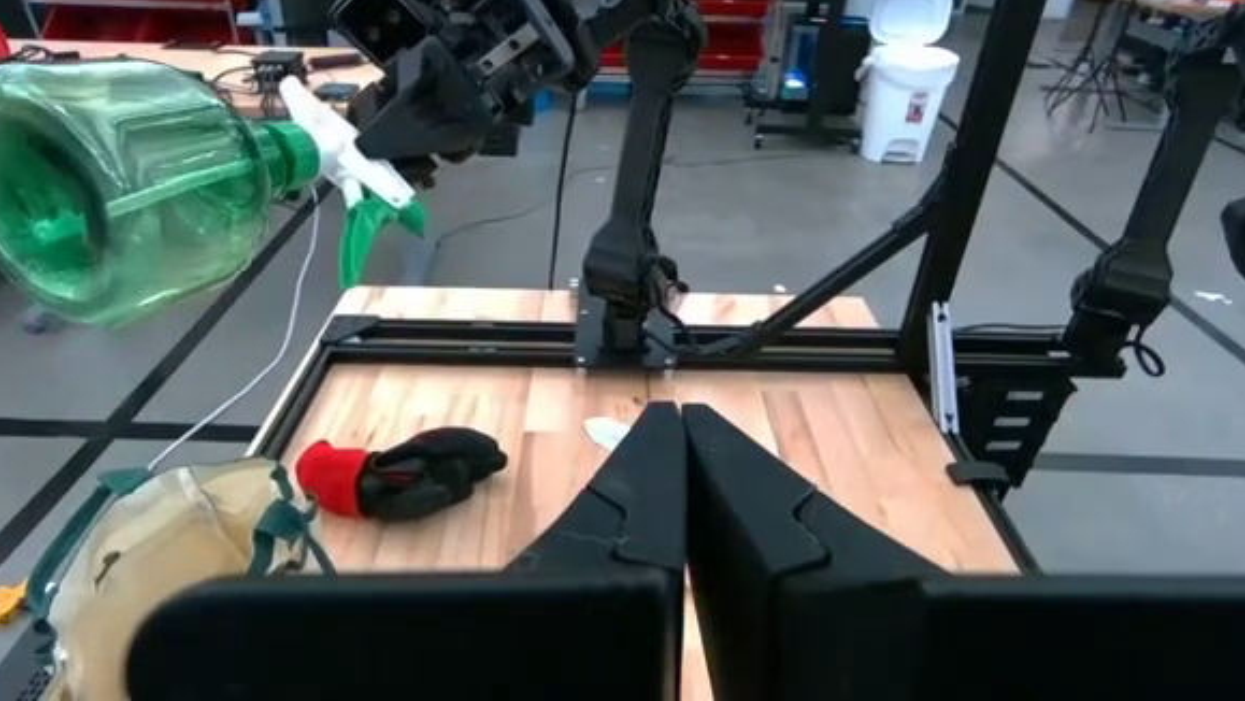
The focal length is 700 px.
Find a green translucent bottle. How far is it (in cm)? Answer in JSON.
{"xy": [119, 177], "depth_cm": 21.2}
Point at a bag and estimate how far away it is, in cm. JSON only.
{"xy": [179, 527], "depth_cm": 51.9}
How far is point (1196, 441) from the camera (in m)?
2.121
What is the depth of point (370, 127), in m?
0.349
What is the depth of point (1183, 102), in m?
0.714
